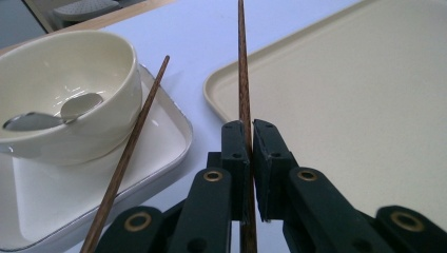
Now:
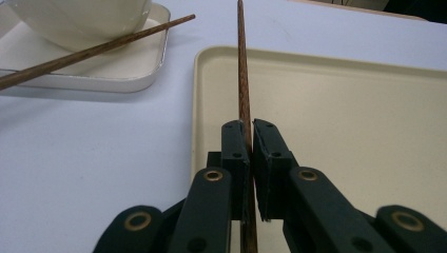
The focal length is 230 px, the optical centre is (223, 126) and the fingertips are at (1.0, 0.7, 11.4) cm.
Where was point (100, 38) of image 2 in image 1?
[123, 134]
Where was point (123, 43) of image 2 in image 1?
[142, 124]
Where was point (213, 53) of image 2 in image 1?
[216, 78]
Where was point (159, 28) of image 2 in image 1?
[155, 89]
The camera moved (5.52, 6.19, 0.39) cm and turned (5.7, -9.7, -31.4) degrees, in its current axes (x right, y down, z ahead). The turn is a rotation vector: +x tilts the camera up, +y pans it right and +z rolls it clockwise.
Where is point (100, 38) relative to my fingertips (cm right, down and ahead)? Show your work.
Match in image 1: (123, 134)
Lens distortion: small
Without the rotation = (123, 134) rotated by (-5.7, 9.7, 31.4) degrees = (169, 115)
Disparity in y = 115 - 38 = 77 px
Pixels from centre = 115 - 126 = -11 px
Depth = (focal length · move down - pixels from centre · move ahead) / disparity = (230 · 6.19 - (-11) · 0.39) / 77 = (1423.7 - (-4.29)) / 77 = 1427.99 / 77 = 18.5 cm
Right of the camera ≈ -10.1 cm
Down from the camera ≈ -7.1 cm
Offset = (right, down, depth) - fingertips = (-10.1, -7.1, 18.5) - (1.0, 0.7, 11.4) = (-11.1, -7.8, 7.1) cm
Would closing now pinch that exact spot? no
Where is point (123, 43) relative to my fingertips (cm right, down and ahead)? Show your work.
Match in image 1: (142, 124)
Lens distortion: small
Without the rotation = (142, 124) rotated by (-5.7, 9.7, 31.4) degrees = (188, 116)
Disparity in y = 116 - 43 = 73 px
Pixels from centre = 116 - 126 = -10 px
Depth = (focal length · move down - pixels from centre · move ahead) / disparity = (230 · 6.19 - (-10) · 0.39) / 73 = (1423.7 - (-3.9)) / 73 = 1427.6 / 73 = 19.6 cm
Right of the camera = (x - centre x) · depth / focal length = (123 - 223) · 19.6 / 230 = -8.5 cm
Down from the camera = (y - centre y) · depth / focal length = (43 - 126) · 19.6 / 230 = -7.1 cm
Offset = (right, down, depth) - fingertips = (-8.5, -7.1, 19.6) - (1.0, 0.7, 11.4) = (-9.5, -7.8, 8.2) cm
Would closing now pinch that exact spot? no
